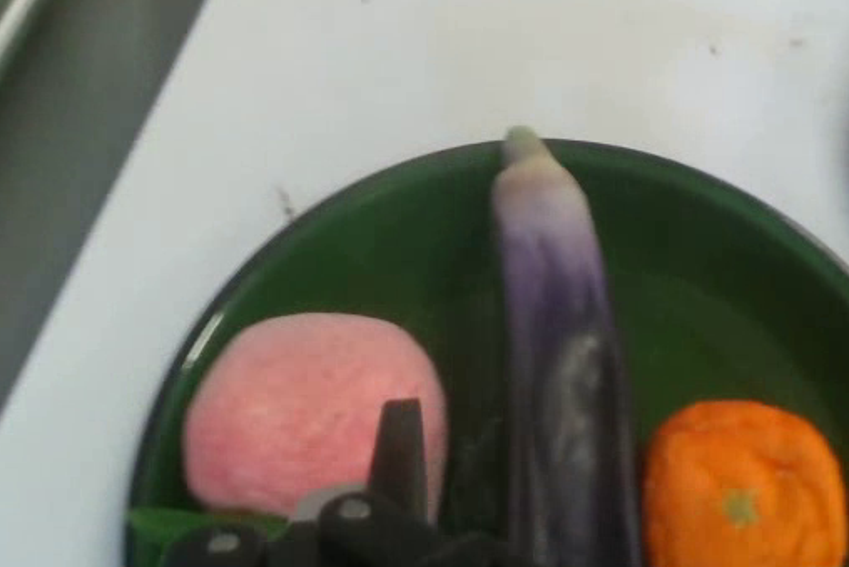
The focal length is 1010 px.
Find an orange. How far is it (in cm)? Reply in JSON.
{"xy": [744, 490], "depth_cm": 24.5}
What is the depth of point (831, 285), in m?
0.289
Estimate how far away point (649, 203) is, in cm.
31.1
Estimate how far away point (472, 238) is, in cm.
32.2
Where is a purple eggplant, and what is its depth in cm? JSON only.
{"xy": [557, 347], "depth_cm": 26.4}
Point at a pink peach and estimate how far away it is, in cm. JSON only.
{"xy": [298, 407], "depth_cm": 24.3}
